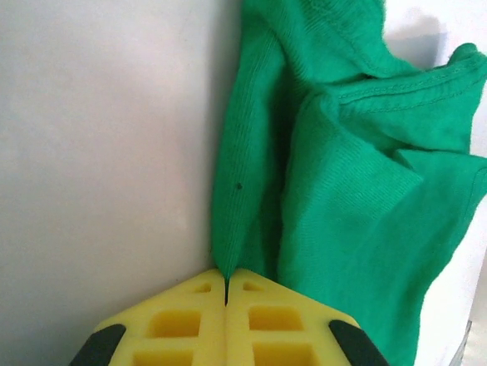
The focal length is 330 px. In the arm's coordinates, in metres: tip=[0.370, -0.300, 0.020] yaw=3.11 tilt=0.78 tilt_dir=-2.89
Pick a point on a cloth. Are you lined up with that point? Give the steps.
Cloth: at (229, 241)
Spot straight below the gripper: (222, 285)
Offset right in the image ≈ -0.004 m
Offset up in the image ≈ 0.018 m
Image right, in the arm's axes = (cos(yaw), sin(yaw)) = (cos(3.11), sin(3.11)) = (-1.000, 0.032)
Image up, in the arm's axes = (-sin(yaw), cos(yaw)) = (-0.032, -1.000)
Move = offset right · image right + offset up · image up = -0.004 · (-1.000, 0.032) + 0.018 · (-0.032, -1.000) = (0.003, -0.018) m
Target = tip + move = (0.370, -0.300) + (0.003, -0.018) = (0.373, -0.318) m
Length of the move = √(0.003² + (-0.018)²) = 0.018 m
Lined up (within 0.02 m)? 0.018 < 0.02, so yes
